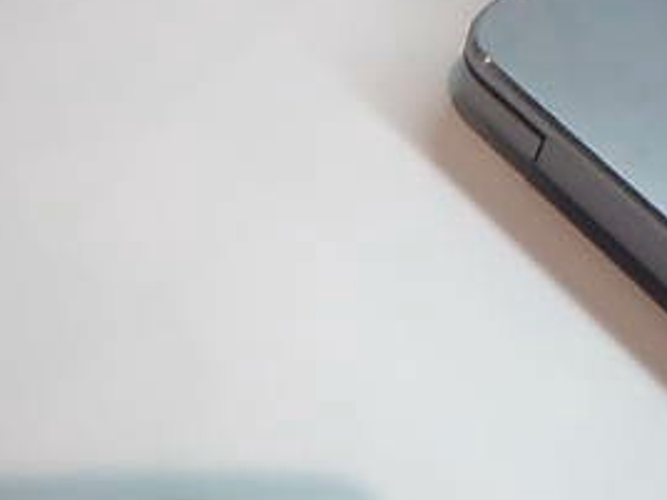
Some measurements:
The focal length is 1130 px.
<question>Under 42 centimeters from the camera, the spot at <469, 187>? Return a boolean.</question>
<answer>true</answer>
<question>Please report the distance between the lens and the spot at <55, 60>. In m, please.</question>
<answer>0.229</answer>
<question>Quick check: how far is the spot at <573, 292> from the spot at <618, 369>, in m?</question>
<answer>0.017</answer>
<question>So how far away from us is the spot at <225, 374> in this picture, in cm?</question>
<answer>19.8</answer>
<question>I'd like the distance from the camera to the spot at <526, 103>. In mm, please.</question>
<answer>208</answer>
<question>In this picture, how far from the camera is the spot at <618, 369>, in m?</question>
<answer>0.205</answer>
